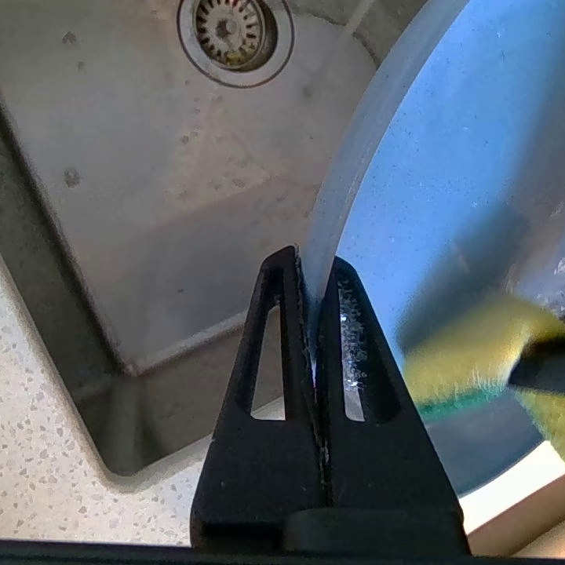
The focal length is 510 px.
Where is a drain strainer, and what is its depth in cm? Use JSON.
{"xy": [235, 32], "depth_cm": 51.2}
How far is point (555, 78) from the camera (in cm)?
16.2
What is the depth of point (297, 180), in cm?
52.6
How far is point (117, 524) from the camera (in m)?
0.274
